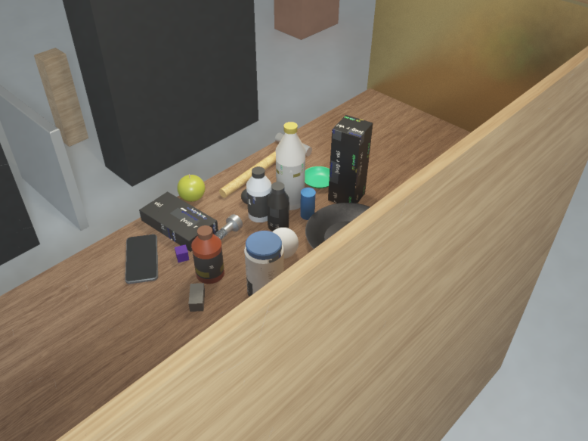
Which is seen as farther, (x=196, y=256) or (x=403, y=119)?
(x=403, y=119)

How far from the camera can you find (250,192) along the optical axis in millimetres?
1310

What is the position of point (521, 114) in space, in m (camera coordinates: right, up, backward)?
(0.364, 0.169, -0.923)

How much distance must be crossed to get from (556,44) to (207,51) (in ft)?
5.896

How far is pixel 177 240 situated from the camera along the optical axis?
4.257 ft

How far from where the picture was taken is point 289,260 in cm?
126.9

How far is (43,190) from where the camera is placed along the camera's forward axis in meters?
2.719

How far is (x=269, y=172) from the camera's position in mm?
1511

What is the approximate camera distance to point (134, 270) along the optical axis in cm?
123.3

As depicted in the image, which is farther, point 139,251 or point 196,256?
point 139,251

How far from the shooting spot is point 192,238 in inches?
50.00

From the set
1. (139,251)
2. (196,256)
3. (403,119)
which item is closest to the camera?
(196,256)

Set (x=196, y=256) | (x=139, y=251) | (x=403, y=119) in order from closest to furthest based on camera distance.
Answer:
(x=196, y=256) → (x=139, y=251) → (x=403, y=119)

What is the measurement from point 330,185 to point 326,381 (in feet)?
2.074

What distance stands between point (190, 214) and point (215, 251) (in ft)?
0.652

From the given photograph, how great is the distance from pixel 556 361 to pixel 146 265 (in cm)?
158.5

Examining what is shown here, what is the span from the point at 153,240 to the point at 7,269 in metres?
1.435

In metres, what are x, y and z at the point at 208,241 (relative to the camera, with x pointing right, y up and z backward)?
(-0.172, -0.042, -1.157)

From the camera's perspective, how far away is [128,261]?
4.110 ft

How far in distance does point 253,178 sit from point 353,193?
0.243m

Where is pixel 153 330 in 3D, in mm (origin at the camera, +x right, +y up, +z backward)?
(-275, -213, -1125)

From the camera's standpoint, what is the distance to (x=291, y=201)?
1.379 m
